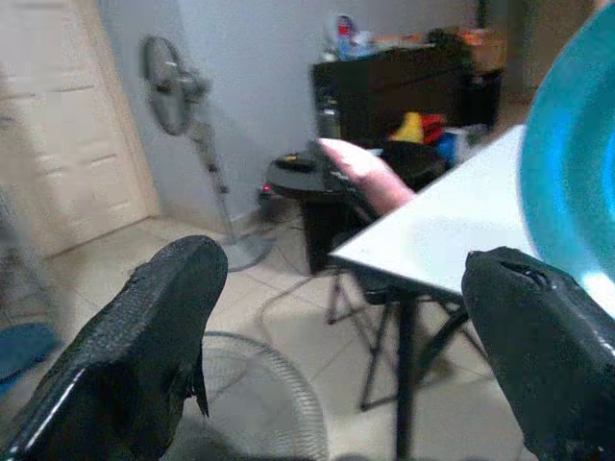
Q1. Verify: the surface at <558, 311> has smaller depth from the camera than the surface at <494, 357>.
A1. Yes

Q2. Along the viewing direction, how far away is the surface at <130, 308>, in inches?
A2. Approx. 2.6 inches

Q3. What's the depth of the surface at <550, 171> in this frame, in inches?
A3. Approx. 8.6 inches

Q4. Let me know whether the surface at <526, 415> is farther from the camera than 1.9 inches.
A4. Yes

